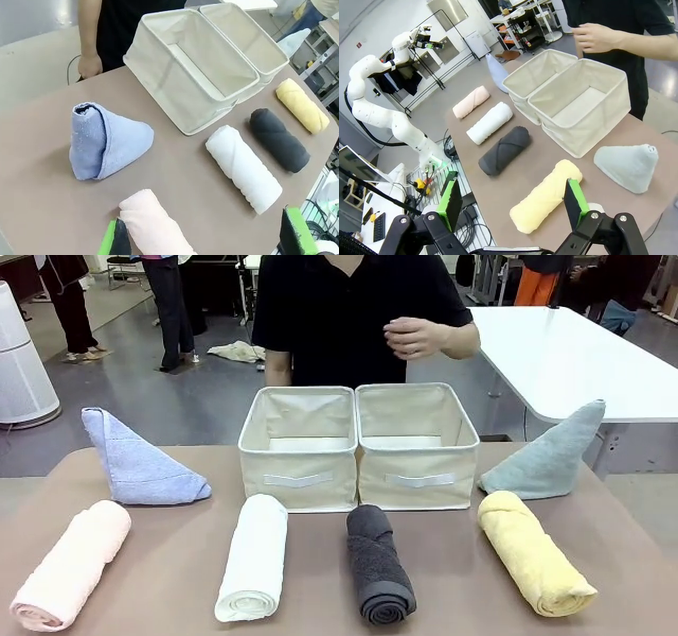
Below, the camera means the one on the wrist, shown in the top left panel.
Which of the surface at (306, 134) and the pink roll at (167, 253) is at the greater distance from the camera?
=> The surface at (306, 134) is farther.
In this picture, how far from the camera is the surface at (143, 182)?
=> About 56.9cm.
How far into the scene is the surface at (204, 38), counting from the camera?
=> I'd estimate 77.8cm.
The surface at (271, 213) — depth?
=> 67.0cm.
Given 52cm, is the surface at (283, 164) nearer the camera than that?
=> no
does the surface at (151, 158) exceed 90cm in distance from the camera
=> no
